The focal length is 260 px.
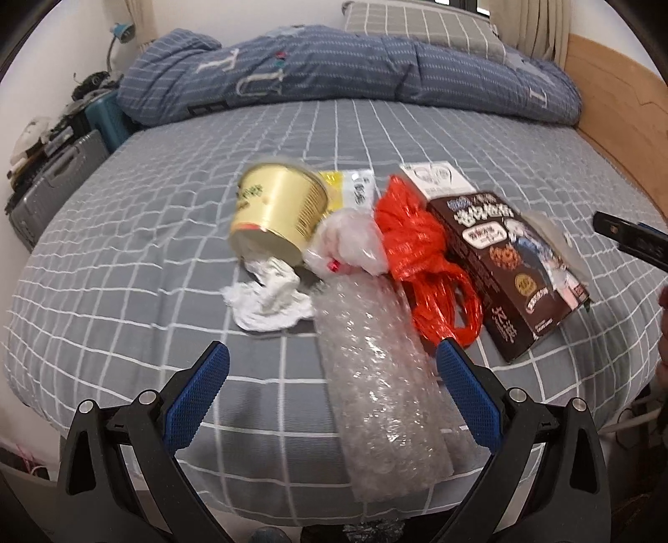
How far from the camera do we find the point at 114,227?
294 millimetres

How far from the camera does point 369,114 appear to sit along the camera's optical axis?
0.54m

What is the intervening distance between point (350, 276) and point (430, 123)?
0.56 metres

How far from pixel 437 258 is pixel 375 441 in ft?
0.42

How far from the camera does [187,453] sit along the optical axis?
0.13m

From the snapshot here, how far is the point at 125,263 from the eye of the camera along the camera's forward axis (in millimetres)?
238

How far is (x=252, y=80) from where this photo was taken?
57.6 centimetres

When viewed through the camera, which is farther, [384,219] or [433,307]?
[384,219]

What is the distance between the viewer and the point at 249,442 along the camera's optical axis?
136 millimetres

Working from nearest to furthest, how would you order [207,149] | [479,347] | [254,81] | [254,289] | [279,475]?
[279,475]
[479,347]
[254,289]
[207,149]
[254,81]

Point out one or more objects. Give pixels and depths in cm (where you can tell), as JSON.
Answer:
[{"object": "gold yogurt cup", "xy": [278, 215], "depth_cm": 18.4}, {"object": "bubble-wrap roll", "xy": [382, 403], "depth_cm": 11.7}, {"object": "clear bag", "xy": [351, 244]}, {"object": "red plastic bag", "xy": [422, 261], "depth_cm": 16.7}, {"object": "folded blue duvet", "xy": [334, 73], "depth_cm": 55.5}, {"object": "crumpled white tissue", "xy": [269, 299], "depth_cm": 18.3}]

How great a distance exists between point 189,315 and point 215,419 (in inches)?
3.52

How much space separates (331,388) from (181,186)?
37.7cm

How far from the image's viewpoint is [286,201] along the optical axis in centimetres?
18.9

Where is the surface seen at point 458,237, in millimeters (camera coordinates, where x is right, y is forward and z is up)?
(99, 182, 29)

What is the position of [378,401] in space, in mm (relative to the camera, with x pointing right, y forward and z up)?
(24, 119, -65)

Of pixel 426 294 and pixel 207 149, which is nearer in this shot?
pixel 426 294

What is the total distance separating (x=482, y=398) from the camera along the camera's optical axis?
69 millimetres
